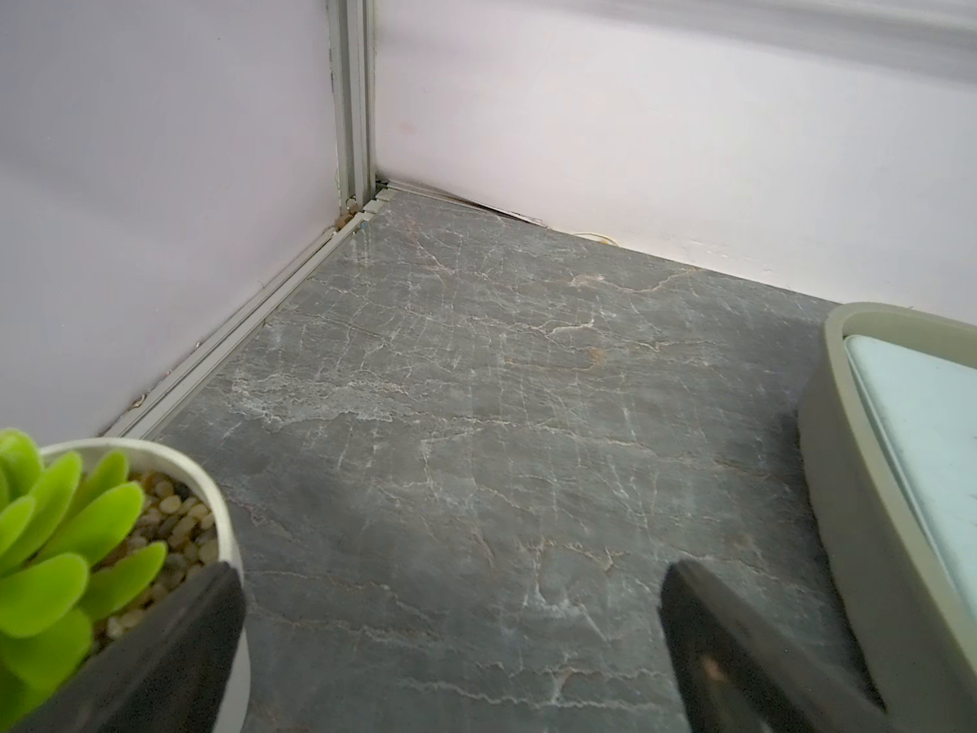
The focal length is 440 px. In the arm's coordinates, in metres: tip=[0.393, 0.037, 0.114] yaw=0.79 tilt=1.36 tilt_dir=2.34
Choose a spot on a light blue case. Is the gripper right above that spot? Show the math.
Light blue case: at (965, 465)
Spot straight below the gripper: (417, 717)
Offset right in the image ~ 0.238 m
Offset up in the image ~ 0.074 m
Image right, in the arm's axes = (cos(yaw), sin(yaw)) = (cos(0.79), sin(0.79)) = (0.704, 0.710)
Image up, in the arm's axes = (-sin(yaw), cos(yaw)) = (-0.710, 0.704)
Move = offset right * image right + offset up * image up = 0.238 * (0.704, 0.710) + 0.074 * (-0.710, 0.704) = (0.115, 0.221) m
Goal = tip + move = (0.393, 0.037) + (0.115, 0.221) = (0.508, 0.258) m
Distance to move = sqrt(0.115**2 + 0.221**2) = 0.249 m
Lined up (within 0.02 m)? 0.249 >= 0.02, so no
